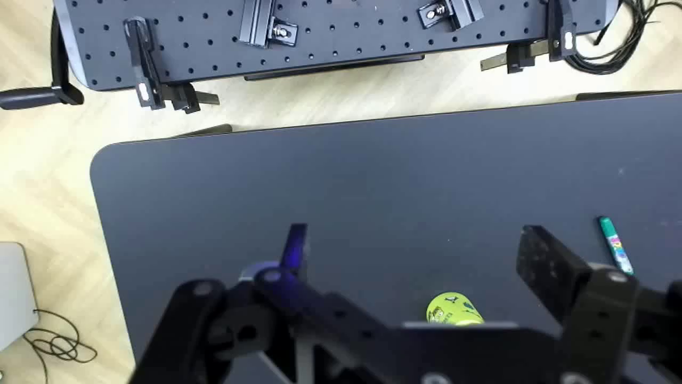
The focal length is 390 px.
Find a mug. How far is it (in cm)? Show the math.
Pixel: (452, 309)
Edges: (428, 305), (477, 311)
Span in the image = √((477 - 428)² + (311 - 305)²) = 49 px
Real span ≈ 8.4 cm
Depth = focal length · real span / span in the image = 390 · 8.4 / 49 = 66.9 cm
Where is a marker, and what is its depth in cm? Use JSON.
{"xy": [615, 245], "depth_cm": 66.6}
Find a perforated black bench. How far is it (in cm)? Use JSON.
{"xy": [341, 37], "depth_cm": 51.5}
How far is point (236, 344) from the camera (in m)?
0.113
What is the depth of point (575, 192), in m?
0.661
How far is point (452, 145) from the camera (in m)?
0.636
